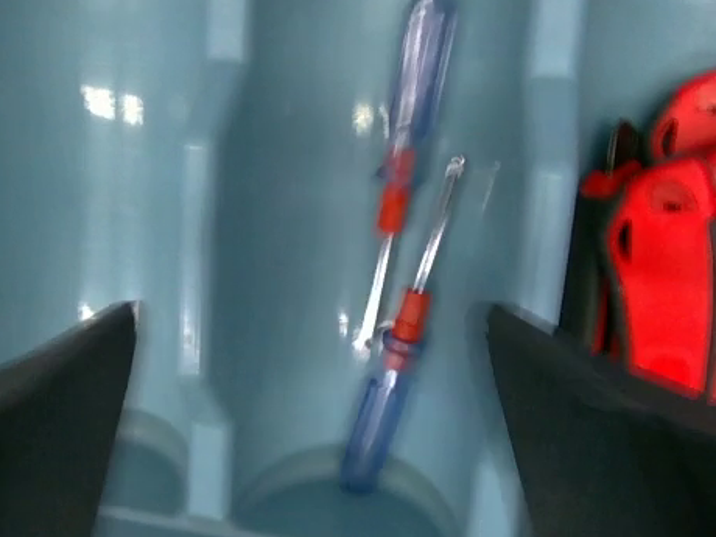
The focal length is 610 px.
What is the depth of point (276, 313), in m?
0.272
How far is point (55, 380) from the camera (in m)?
0.100
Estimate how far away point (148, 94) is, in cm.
28.6
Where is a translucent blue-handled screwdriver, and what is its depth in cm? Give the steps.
Location: (386, 389)
Edge pixels: (353, 491), (462, 158)
Size in the image = √((462 - 353)² + (491 - 158)²) = 350 px
Actual size ≈ 16.3 cm
Depth = focal length × actual size / size in the image = 610 × 16.3 / 350 = 28.4 cm
